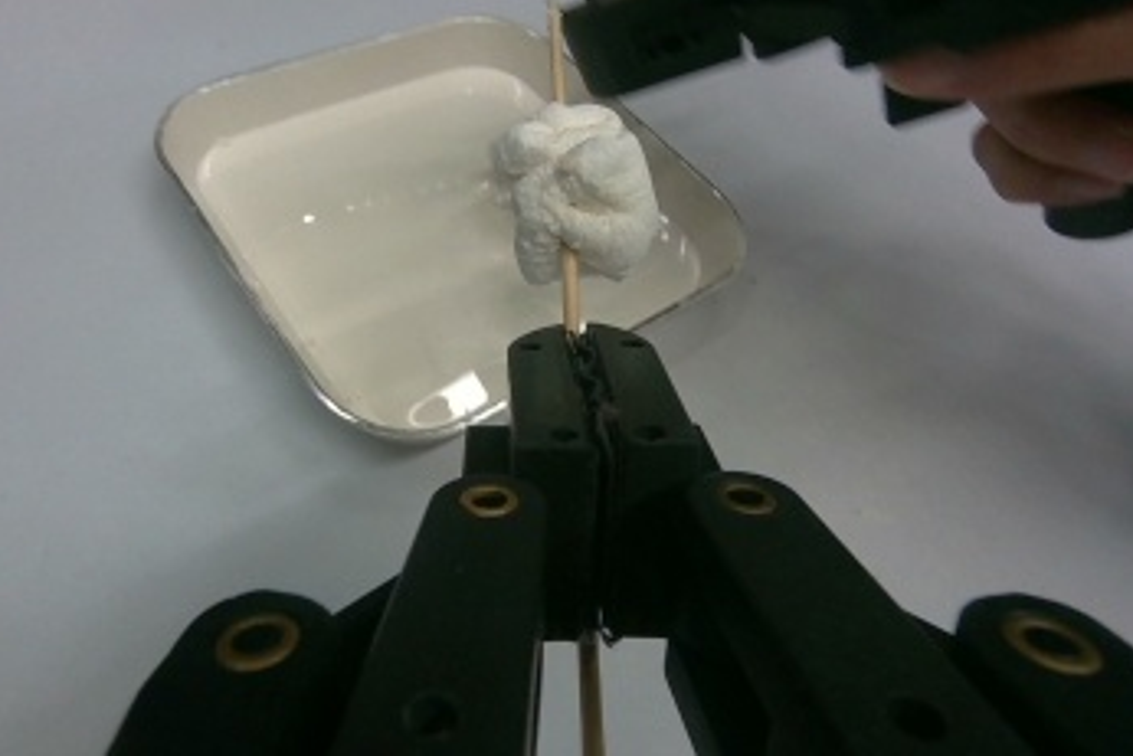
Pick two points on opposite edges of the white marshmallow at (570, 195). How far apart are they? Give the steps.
True size ≈ 2.8 cm
Endpoints: (515, 209), (649, 177)
Apparent size = √((649 − 515)² + (209 − 177)²) = 138 px
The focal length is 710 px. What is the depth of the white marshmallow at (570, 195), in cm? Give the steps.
Depth = focal length × true size ÷ apparent size = 710 × 2.8 ÷ 138 = 14.4 cm
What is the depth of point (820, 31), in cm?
14.1
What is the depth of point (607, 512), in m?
0.082
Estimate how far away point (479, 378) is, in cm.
20.7
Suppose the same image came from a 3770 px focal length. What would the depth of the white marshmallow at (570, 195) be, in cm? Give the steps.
Depth = focal length × true size ÷ apparent size = 3770 × 2.8 ÷ 138 = 76.5 cm
